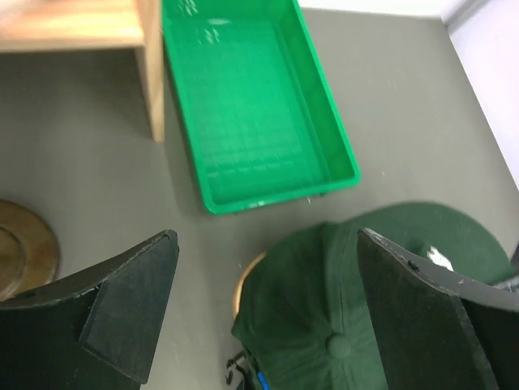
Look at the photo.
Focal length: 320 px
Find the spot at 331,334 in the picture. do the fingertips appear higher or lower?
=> higher
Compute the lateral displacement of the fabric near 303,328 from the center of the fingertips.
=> 2.9 cm right
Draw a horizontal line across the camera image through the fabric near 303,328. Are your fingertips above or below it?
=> above
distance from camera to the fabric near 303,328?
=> 23.4 cm
